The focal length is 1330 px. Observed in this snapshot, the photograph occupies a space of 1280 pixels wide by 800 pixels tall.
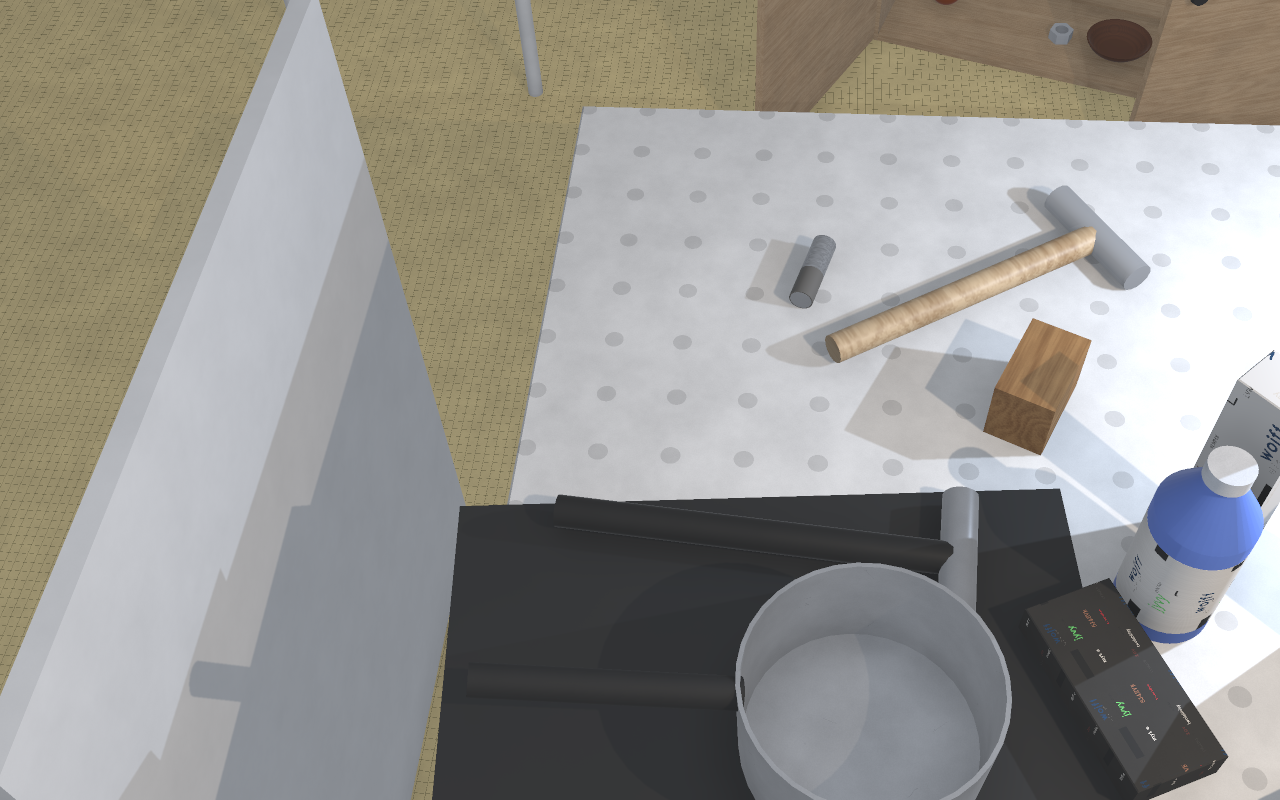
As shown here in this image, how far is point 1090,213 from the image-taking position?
1.152 metres

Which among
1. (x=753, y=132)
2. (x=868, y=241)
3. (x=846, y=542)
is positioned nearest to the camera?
(x=846, y=542)

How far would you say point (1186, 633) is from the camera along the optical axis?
925 mm

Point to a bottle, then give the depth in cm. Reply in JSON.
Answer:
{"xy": [1191, 545], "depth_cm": 84.2}

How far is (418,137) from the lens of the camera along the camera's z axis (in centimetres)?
250.7

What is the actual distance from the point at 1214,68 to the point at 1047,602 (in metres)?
1.531

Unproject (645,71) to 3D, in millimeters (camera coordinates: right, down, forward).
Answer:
(11, -639, 2588)

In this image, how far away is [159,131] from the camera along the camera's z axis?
2.556m

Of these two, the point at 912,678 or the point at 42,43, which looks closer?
the point at 912,678

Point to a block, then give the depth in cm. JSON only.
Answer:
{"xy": [1036, 386], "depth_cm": 100.5}

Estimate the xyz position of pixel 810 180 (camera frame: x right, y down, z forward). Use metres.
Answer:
(0.158, -0.203, 1.232)

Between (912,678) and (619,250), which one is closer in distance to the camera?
(912,678)

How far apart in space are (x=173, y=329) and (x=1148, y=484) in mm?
747

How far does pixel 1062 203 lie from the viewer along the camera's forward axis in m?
1.165

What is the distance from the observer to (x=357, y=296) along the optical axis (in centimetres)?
141.3

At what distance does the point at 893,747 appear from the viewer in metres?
0.895

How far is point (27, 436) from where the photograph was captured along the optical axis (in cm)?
212.7

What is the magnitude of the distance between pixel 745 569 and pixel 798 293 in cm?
26.2

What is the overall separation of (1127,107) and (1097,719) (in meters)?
1.850
